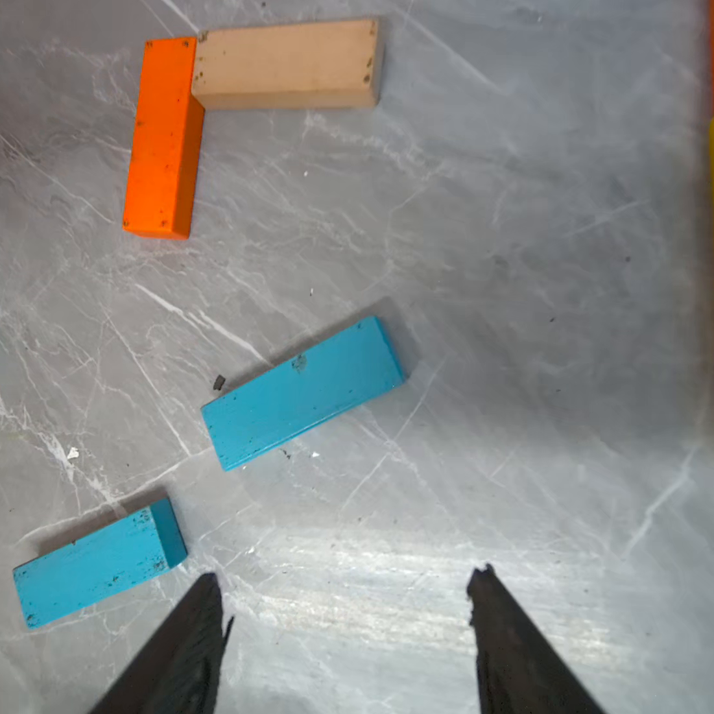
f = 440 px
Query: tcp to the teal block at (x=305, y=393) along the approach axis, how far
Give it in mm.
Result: about 96 millimetres
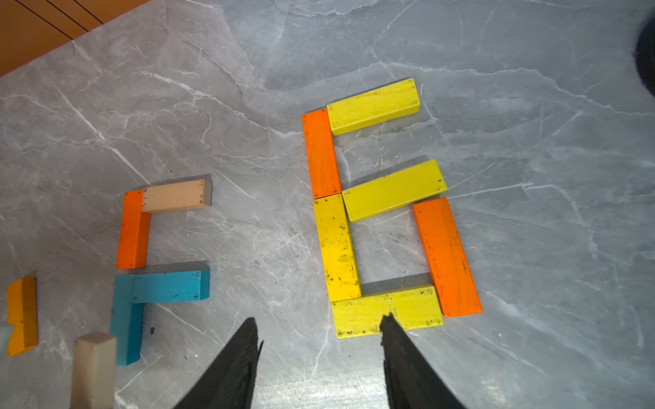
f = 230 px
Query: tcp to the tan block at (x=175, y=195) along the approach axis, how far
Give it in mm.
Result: about 183 millimetres
